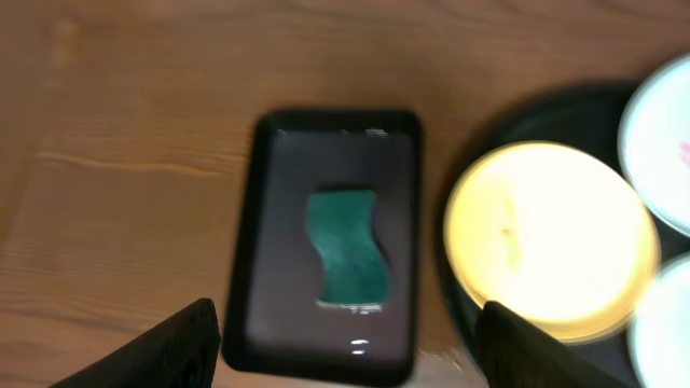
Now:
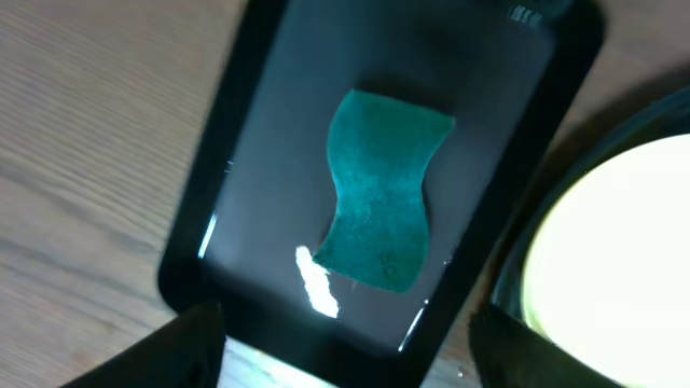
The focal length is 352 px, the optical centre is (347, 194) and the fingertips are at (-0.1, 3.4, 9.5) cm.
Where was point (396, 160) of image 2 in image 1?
[347, 222]
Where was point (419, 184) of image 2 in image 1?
[368, 233]
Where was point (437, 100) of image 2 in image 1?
[360, 185]
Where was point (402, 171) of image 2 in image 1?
[354, 228]
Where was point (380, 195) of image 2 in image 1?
[345, 246]
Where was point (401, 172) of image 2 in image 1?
[354, 229]
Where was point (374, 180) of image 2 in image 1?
[340, 238]
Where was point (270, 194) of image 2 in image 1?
[283, 274]
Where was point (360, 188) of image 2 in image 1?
[333, 245]
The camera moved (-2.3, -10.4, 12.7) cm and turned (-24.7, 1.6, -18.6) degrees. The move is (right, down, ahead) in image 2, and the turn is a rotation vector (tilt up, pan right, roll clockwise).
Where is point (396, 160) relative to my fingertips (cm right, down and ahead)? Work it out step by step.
Match in image 1: (347, 222)
Lens distortion: small
Without the rotation = (347, 222) rotated by (24.7, -1.6, 18.6) degrees = (353, 64)
Disparity in y = 64 − 160 = -96 px
Pixels from centre = 64 − 194 = -130 px
Depth = (focal length × move down − pixels from centre × move ahead) ÷ disparity = (352 × (-10.4) − (-130) × 12.7) ÷ (-96) = (-3660.8 − (-1651)) ÷ (-96) = -2009.8 ÷ (-96) = 20.9 cm
Right of the camera = (x − centre x) × depth ÷ focal length = (396 − 347) × 20.9 ÷ 352 = 2.9 cm
Down from the camera = (y − centre y) × depth ÷ focal length = (160 − 194) × 20.9 ÷ 352 = -2.0 cm
Offset = (right, down, depth) − fingertips = (2.9, -2.0, 20.9) − (-0.1, 3.4, 9.5) = (3.0, -5.4, 11.4) cm
If I closed now, would that point be between the fingertips? no
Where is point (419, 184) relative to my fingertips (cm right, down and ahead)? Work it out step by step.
Match in image 1: (368, 233)
Lens distortion: small
Without the rotation = (368, 233) rotated by (24.7, -1.6, 18.6) degrees = (370, 83)
Disparity in y = 83 − 184 = -101 px
Pixels from centre = 83 − 194 = -111 px
Depth = (focal length × move down − pixels from centre × move ahead) ÷ disparity = (352 × (-10.4) − (-111) × 12.7) ÷ (-101) = (-3660.8 − (-1409.7)) ÷ (-101) = -2251.1 ÷ (-101) = 22.3 cm
Right of the camera = (x − centre x) × depth ÷ focal length = (419 − 347) × 22.3 ÷ 352 = 4.6 cm
Down from the camera = (y − centre y) × depth ÷ focal length = (184 − 194) × 22.3 ÷ 352 = -0.6 cm
Offset = (right, down, depth) − fingertips = (4.6, -0.6, 22.3) − (-0.1, 3.4, 9.5) = (4.7, -4.0, 12.8) cm
If I closed now, would that point be between the fingertips? no
